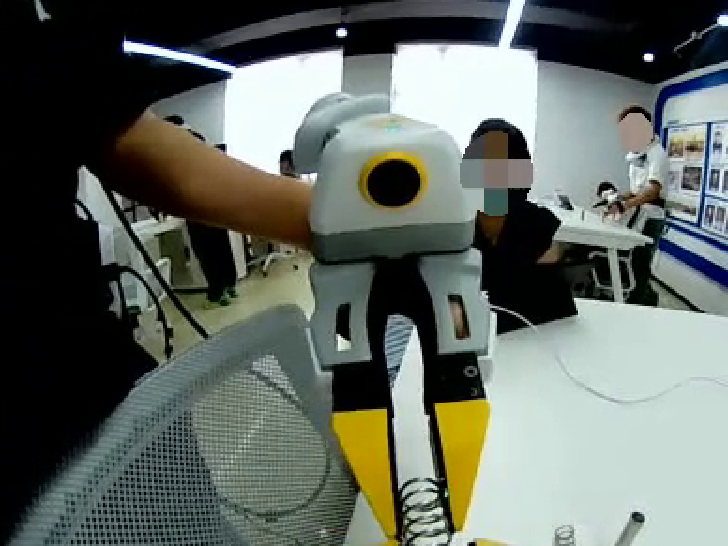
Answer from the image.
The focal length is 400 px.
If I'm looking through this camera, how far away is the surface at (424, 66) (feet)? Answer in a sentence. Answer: It's 14.1 ft away.
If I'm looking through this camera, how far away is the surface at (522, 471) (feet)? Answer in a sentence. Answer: It's 1.0 ft away.
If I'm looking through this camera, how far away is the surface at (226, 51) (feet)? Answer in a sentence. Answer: It's 14.8 ft away.
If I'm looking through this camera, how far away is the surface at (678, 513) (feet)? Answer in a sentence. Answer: It's 0.7 ft away.
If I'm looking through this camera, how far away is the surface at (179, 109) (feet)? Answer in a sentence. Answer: It's 16.8 ft away.
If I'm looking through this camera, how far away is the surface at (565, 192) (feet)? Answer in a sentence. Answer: It's 13.6 ft away.
